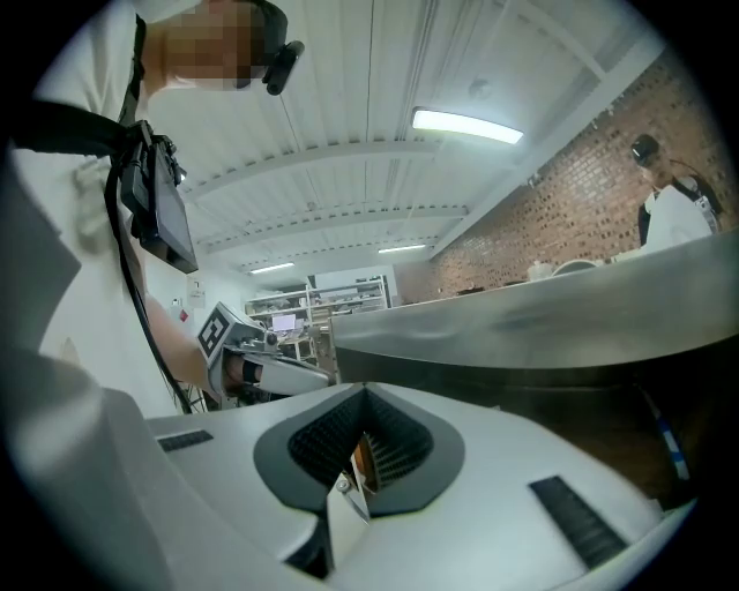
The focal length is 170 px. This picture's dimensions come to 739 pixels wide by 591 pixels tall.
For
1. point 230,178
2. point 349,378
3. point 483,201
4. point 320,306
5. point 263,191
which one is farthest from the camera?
point 320,306

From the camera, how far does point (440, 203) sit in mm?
2853

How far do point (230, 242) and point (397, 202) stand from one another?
3245mm

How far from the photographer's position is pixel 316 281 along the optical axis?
154.02 inches

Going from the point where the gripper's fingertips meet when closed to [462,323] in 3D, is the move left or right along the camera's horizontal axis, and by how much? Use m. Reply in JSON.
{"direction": "right", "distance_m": 0.110}

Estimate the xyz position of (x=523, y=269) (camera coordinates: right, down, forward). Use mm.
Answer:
(2108, -336, 1919)

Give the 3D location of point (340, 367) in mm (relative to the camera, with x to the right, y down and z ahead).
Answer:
(-80, 196, 437)

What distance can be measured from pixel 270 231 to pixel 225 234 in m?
0.894

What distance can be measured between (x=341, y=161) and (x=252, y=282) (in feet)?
11.953

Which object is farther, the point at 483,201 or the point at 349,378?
the point at 483,201

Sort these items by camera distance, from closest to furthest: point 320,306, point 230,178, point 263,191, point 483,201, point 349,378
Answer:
point 349,378, point 230,178, point 263,191, point 483,201, point 320,306

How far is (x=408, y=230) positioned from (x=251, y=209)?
298.6 centimetres

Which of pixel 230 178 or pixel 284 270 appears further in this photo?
pixel 284 270

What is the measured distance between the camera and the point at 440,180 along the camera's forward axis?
7.265 feet

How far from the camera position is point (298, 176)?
1817 millimetres

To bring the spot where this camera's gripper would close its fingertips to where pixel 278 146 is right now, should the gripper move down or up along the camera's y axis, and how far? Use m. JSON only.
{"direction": "up", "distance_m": 1.568}

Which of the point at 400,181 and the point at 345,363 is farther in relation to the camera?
the point at 400,181

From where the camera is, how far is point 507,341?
0.141 metres

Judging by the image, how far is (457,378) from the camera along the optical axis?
0.182m

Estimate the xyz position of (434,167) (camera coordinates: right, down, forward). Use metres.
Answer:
(0.867, -1.699, 1.957)

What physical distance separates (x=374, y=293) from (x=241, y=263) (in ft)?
11.112

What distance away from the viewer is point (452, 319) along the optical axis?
7.46 inches

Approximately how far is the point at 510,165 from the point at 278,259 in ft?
15.413

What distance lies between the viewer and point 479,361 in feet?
0.539

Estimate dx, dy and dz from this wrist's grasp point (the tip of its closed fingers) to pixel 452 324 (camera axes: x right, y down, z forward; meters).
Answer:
(0.102, -0.017, 0.084)

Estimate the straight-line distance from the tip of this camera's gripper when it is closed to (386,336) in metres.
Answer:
0.183

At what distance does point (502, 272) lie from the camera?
7.627 ft
